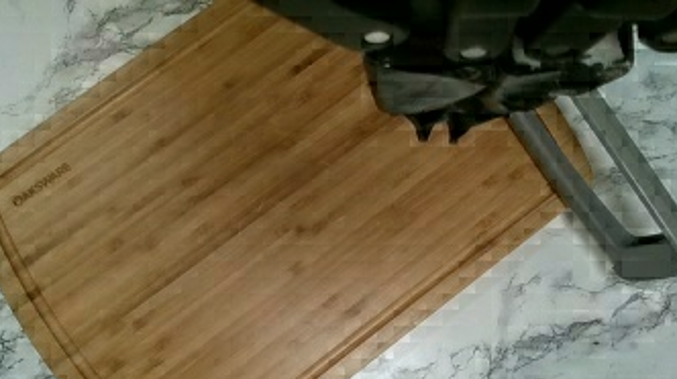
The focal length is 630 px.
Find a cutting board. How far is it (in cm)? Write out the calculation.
Pixel: (243, 235)
Edge pixels: (130, 62), (367, 361)
Size in pixels = sqrt((367 - 130)^2 + (361 - 62)^2) = 382 px
Real size: about 29.3 cm
Depth = focal length * real size / size in pixels = 630 * 29.3 / 382 = 48.3 cm
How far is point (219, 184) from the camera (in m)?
0.479
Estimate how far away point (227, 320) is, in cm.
46.8
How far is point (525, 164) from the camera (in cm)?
47.9
